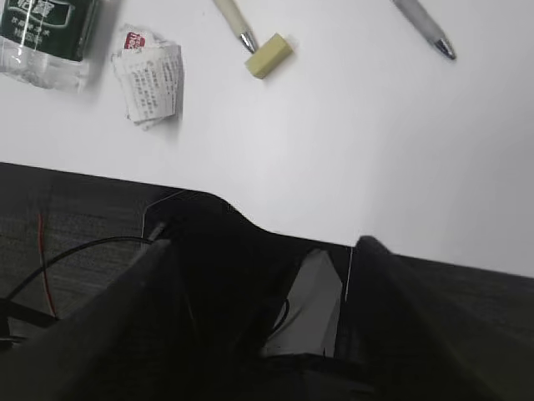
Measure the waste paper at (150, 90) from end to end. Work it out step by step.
True size ≈ 7.8 cm
Edge pixels: (142, 28), (155, 125)
Apparent size = √((155 - 142)² + (125 - 28)²) = 98 px
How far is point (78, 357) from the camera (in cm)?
6.6
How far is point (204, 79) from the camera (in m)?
0.314
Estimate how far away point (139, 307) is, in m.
0.089
